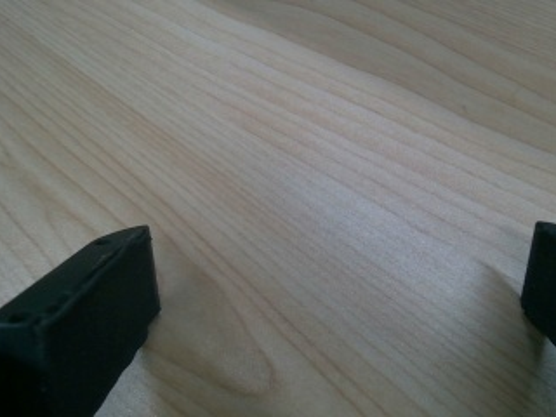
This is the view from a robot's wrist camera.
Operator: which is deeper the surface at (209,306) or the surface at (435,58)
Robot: the surface at (435,58)
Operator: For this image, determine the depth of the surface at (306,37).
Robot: 0.141 m
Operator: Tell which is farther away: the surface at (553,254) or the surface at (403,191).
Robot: the surface at (403,191)
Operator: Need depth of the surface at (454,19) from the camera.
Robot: 0.141 m
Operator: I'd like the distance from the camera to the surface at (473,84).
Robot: 0.126 m
